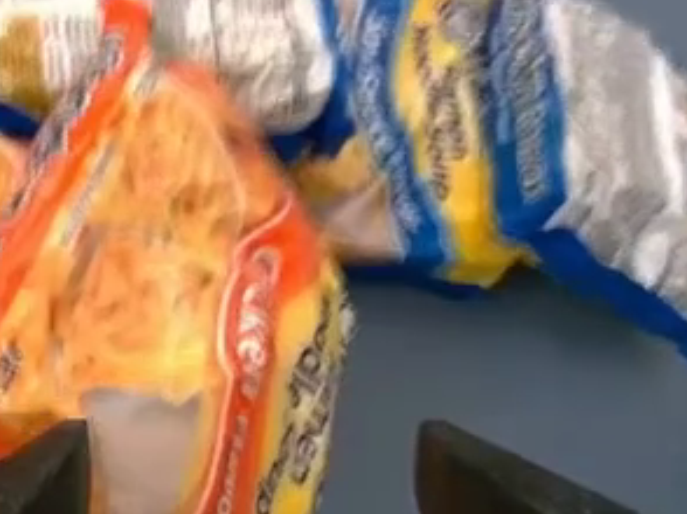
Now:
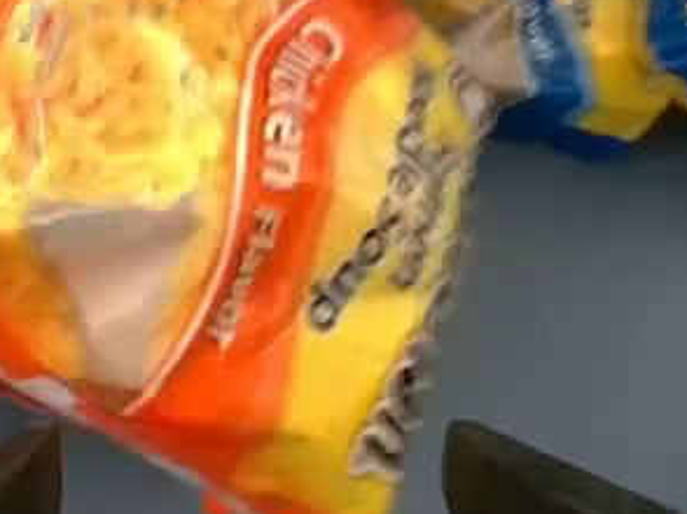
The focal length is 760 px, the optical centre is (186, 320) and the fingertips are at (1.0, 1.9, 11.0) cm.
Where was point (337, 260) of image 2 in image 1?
[270, 461]
